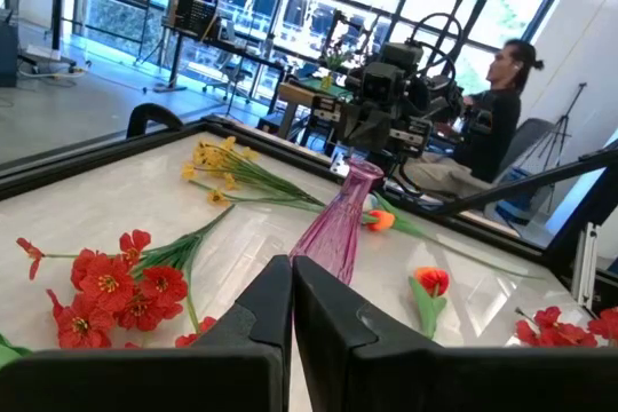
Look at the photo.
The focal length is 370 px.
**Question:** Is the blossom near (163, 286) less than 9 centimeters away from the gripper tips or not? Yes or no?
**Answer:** no

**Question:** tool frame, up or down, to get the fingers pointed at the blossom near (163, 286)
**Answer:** down

